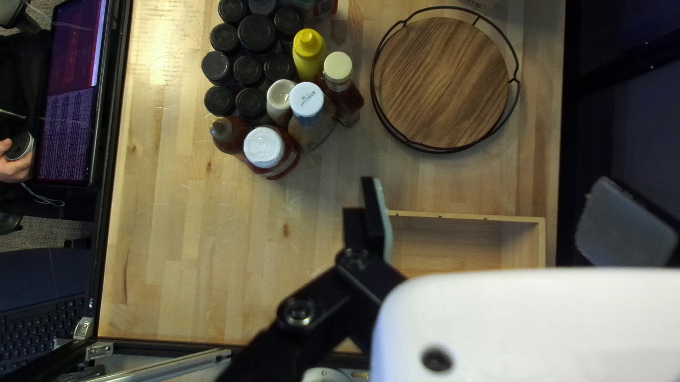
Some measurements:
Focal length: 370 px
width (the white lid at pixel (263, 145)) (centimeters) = 5
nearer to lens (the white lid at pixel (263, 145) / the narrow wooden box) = white lid
